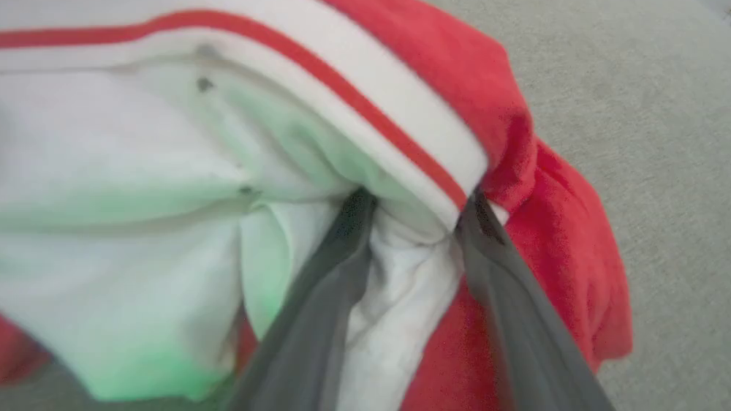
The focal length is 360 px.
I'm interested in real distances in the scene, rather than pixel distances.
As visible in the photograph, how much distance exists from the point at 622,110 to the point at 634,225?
8.3 cm

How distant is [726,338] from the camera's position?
0.440 feet

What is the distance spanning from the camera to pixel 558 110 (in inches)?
7.00

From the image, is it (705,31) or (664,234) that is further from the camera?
(705,31)

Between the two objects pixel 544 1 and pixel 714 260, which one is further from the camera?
pixel 544 1

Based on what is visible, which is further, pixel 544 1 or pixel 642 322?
pixel 544 1

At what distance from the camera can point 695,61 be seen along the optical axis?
0.819 ft

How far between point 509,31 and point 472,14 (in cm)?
2.6

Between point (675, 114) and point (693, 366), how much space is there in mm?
160

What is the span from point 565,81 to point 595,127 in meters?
0.036

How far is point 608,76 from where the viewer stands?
0.682 ft

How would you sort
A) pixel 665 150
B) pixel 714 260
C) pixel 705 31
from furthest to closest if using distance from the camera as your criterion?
pixel 705 31
pixel 665 150
pixel 714 260

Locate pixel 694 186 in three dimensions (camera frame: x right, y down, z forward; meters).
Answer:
(0.179, -0.009, 0.173)

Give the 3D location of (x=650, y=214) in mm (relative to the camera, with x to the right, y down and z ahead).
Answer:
(136, 5, 156)

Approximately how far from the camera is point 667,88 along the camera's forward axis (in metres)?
0.217

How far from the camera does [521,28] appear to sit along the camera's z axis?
0.218 meters

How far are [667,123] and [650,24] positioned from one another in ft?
0.496

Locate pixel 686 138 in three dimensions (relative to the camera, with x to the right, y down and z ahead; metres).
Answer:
(0.196, -0.040, 0.192)

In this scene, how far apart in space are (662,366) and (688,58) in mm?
269

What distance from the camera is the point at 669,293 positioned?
138mm

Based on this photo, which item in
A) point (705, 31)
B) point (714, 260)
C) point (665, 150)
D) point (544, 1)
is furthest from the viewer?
point (705, 31)

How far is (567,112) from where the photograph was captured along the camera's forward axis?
0.587 ft

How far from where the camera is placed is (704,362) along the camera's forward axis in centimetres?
12.7
